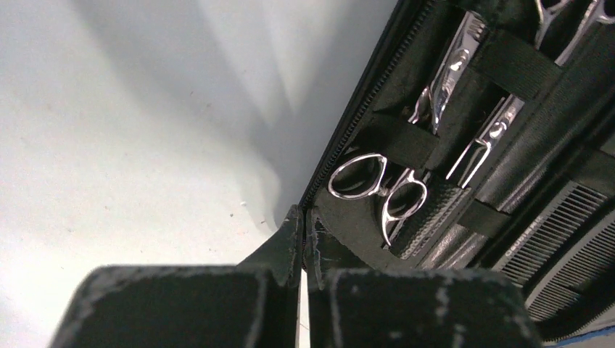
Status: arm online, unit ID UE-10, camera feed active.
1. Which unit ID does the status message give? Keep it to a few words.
UE-10
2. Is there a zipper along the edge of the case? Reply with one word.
Yes
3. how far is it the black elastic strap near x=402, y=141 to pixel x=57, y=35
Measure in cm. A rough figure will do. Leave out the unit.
14
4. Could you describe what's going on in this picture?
An open black zippered case lies on a white surface, with silver scissors and combs held in place by black straps. Dark gripper fingers reach in from the bottom of the view and meet at the edge of the case.
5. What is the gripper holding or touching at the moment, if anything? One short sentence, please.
The gripper's fingertips appear to be pinching the edge of the black zippered case.
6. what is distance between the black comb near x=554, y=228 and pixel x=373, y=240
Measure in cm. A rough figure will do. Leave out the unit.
10
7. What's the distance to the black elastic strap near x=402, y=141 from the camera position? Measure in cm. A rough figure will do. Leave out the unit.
14
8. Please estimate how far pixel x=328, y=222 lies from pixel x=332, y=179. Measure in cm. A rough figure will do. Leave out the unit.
3
